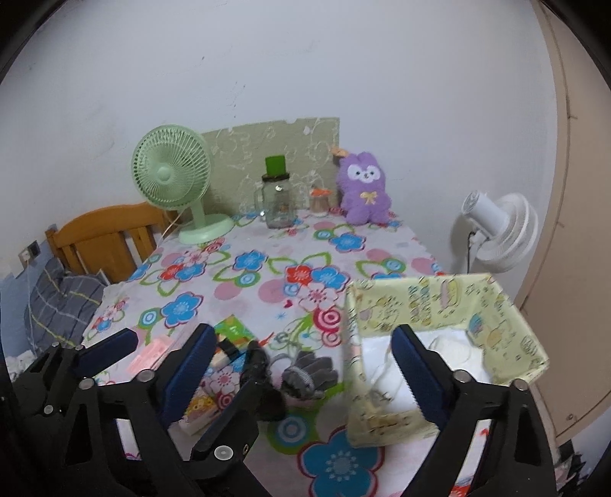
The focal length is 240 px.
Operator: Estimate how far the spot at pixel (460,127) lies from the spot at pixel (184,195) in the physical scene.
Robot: approximately 33.7 in
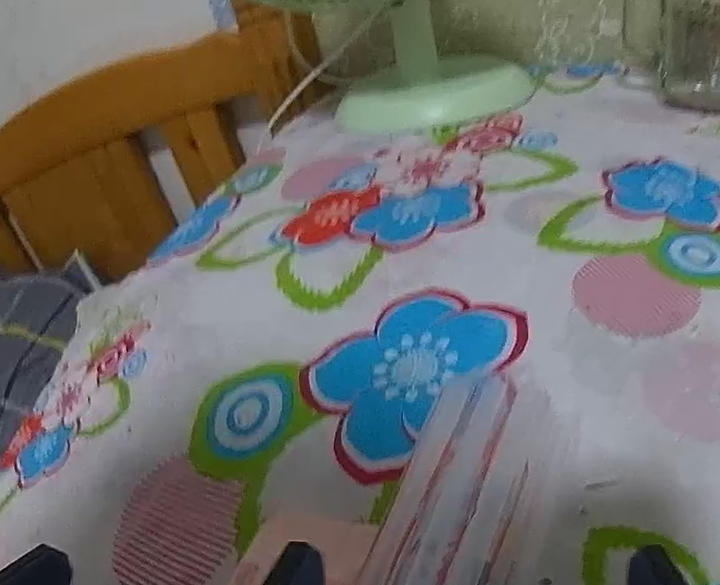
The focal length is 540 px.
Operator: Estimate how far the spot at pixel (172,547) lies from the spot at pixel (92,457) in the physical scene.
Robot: approximately 2.9 in
